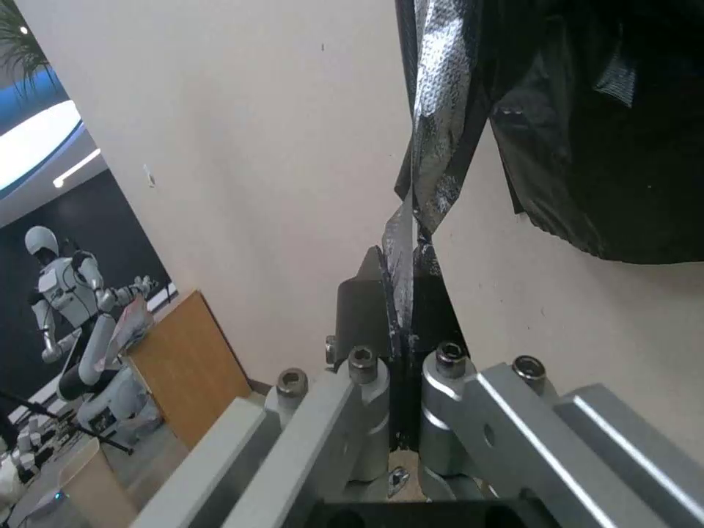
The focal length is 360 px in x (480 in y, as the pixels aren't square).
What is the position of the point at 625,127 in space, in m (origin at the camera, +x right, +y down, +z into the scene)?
(0.198, -0.074, 0.256)

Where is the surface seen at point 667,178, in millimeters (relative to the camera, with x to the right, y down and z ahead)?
(228, -46, 255)

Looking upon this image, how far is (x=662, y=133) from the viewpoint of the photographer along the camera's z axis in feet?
0.802

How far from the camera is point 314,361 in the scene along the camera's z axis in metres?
1.017

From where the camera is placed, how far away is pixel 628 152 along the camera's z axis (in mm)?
263

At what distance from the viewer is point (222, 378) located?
1.535 metres

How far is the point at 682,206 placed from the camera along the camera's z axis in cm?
25.8

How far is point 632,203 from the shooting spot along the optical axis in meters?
0.281

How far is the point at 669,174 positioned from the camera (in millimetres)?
254

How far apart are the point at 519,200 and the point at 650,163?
0.492 feet

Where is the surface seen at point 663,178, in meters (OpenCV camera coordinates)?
(0.227, -0.047, 0.257)

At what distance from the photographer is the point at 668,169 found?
0.253m

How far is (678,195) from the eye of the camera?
256 mm
